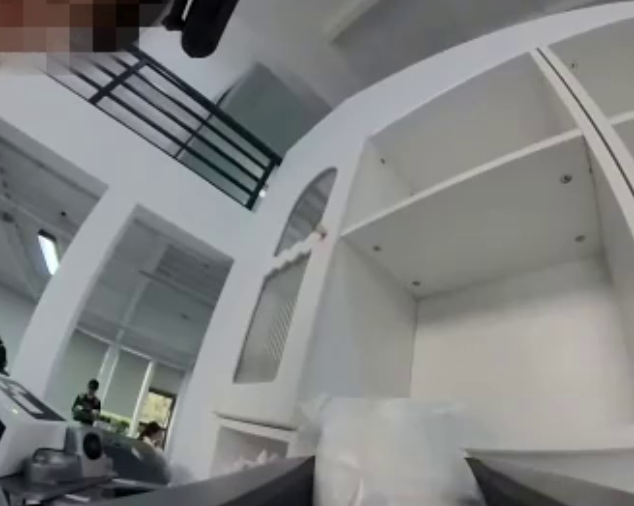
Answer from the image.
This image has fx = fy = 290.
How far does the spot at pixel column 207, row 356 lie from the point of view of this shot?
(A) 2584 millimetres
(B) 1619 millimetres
(B) 1619 millimetres
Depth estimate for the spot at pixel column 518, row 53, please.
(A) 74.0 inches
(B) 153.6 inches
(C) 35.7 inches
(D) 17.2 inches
(D) 17.2 inches
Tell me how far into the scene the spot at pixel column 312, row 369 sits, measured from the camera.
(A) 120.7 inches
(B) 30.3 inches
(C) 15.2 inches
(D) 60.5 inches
(C) 15.2 inches
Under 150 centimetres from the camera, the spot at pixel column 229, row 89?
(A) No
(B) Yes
(A) No
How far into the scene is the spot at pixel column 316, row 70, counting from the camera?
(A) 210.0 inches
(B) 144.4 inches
(B) 144.4 inches
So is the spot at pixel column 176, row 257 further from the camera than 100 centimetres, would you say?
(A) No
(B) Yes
(B) Yes
